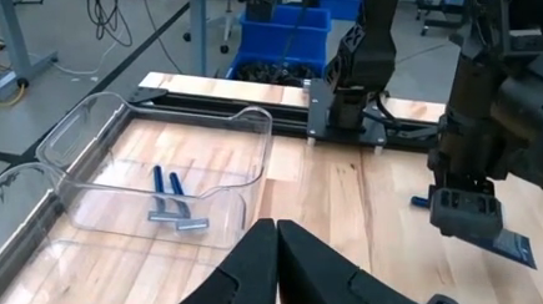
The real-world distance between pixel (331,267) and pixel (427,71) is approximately 10.7 ft.
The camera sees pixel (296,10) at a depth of 8.3 ft.
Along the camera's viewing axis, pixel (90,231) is 1.6 ft out.
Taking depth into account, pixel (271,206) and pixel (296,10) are 7.2 ft apart.
